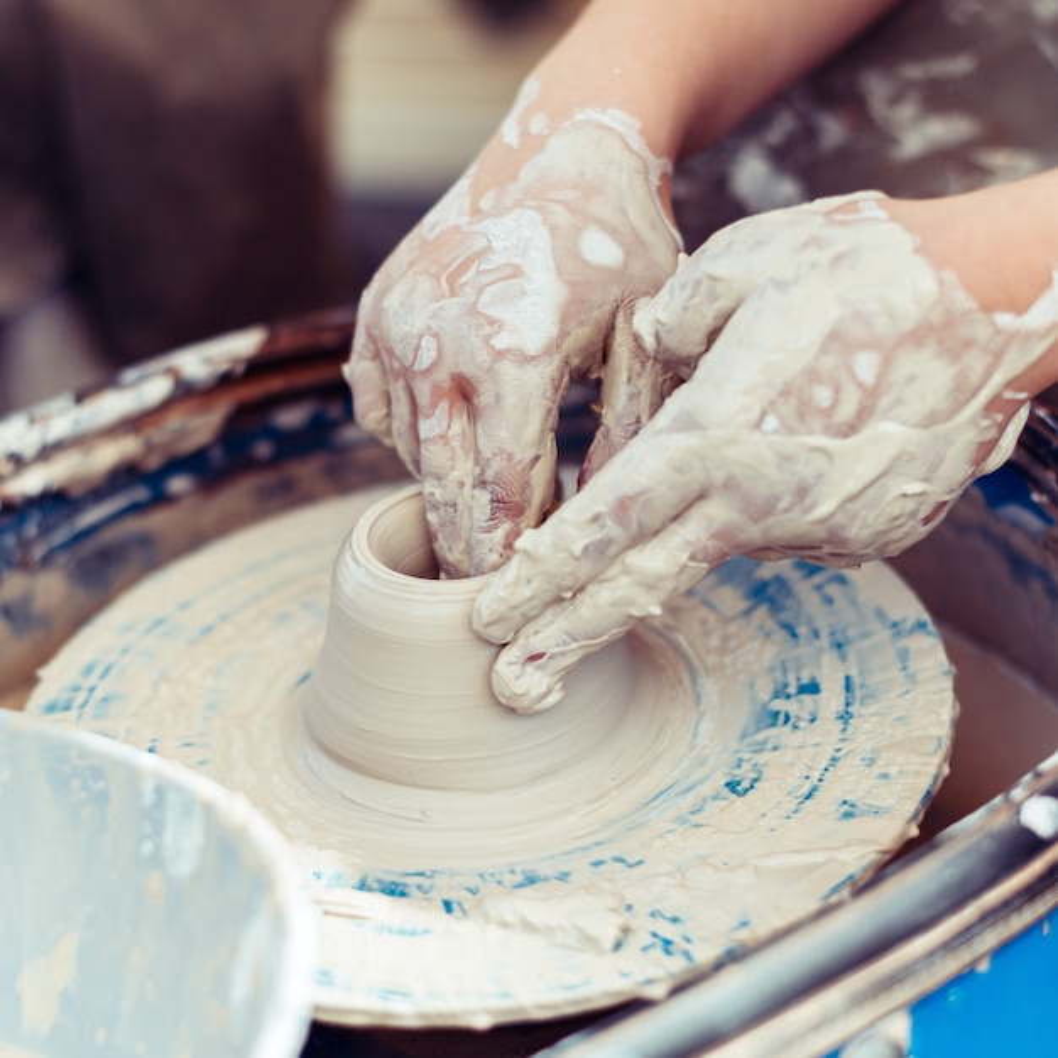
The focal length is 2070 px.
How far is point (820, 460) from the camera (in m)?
0.601
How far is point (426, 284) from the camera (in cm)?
68.6
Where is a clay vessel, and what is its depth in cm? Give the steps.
Position in the image: (435, 673)
Edges: (333, 588), (563, 768)
Size in pixels = √((563 - 333)² + (768 - 588)²) = 292 px
Actual size ≈ 9.3 cm
Depth = focal length · actual size / size in pixels = 2070 · 9.3 / 292 = 65.9 cm
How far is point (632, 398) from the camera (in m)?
0.674
